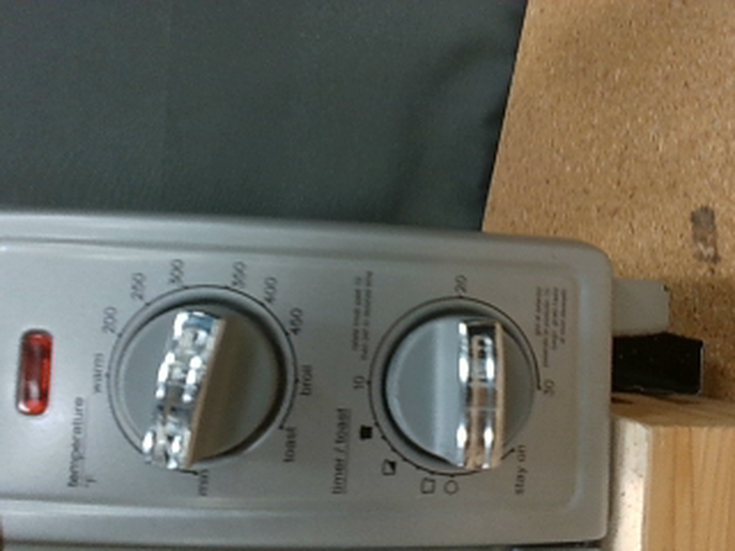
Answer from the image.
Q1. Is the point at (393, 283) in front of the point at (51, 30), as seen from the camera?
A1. yes

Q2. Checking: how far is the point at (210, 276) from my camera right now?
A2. roughly 16.6 cm

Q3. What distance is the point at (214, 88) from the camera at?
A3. roughly 42.1 cm

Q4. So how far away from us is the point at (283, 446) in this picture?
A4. roughly 16.6 cm

